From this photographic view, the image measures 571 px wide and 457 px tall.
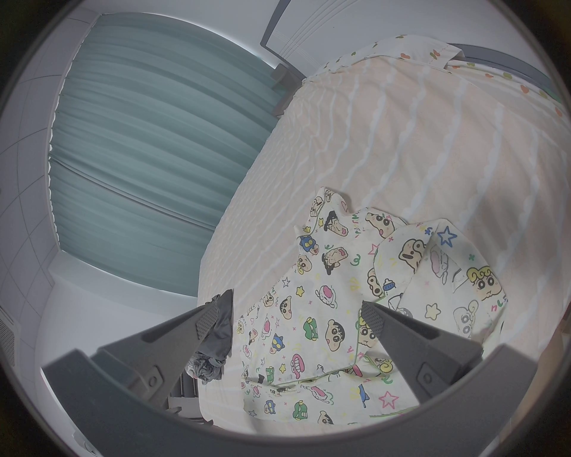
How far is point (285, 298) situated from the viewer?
0.353m

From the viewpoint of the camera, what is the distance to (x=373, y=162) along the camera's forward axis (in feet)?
0.898

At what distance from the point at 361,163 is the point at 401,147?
0.317 ft

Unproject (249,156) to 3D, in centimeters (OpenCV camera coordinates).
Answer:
(-35.6, -71.2, 140.5)

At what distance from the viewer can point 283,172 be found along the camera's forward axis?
0.613 meters

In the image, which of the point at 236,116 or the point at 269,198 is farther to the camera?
the point at 236,116

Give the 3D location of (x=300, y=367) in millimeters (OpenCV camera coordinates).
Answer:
(30, 280, 246)

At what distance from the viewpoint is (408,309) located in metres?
0.159

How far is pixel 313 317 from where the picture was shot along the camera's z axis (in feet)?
0.904

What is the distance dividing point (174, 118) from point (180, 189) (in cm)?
69.2

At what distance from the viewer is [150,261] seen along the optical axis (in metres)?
1.673

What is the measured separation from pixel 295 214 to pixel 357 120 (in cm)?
29.1

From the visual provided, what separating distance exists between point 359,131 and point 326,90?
206 mm

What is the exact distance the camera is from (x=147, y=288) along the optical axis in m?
1.884

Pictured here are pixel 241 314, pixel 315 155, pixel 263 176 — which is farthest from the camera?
pixel 263 176

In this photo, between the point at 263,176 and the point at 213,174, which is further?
the point at 213,174

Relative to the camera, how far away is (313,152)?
451 mm

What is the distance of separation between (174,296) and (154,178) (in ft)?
6.467

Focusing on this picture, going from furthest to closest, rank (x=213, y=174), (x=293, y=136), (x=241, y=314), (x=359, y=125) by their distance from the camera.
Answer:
(x=213, y=174), (x=293, y=136), (x=241, y=314), (x=359, y=125)

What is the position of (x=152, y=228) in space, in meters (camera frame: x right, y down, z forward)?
(-1.568, 0.002, 1.460)

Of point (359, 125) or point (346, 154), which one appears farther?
point (346, 154)

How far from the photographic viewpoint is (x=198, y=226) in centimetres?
166.2

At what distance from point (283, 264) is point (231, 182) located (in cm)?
136.1
